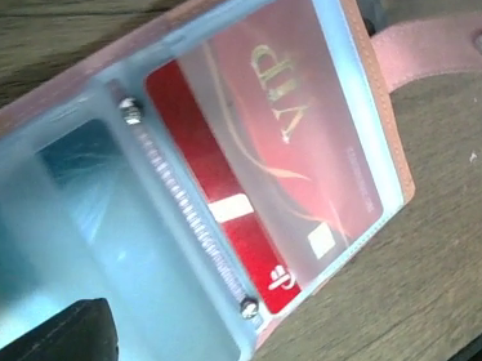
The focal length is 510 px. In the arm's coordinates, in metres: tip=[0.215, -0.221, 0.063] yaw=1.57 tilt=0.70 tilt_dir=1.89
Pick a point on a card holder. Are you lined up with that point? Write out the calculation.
Card holder: pixel (192, 177)
Spot straight below the gripper: (193, 246)
Error right in the picture ≈ 0.001 m
Error up in the picture ≈ 0.019 m
Picture right, in the arm's axes = (cos(yaw), sin(yaw)) = (cos(1.57), sin(1.57)) = (0.001, 1.000)
Picture up, in the arm's axes = (-sin(yaw), cos(yaw)) = (-1.000, 0.001)
Move = error right * picture right + error up * picture up = 0.001 * (0.001, 1.000) + 0.019 * (-1.000, 0.001) = (-0.019, 0.001) m
Goal = tip + move = (0.215, -0.221) + (-0.019, 0.001) = (0.196, -0.220) m
Length of the move = sqrt((-0.019)^2 + 0.001^2) = 0.019 m
Lined up (within 0.02 m)? 0.019 < 0.02, so yes
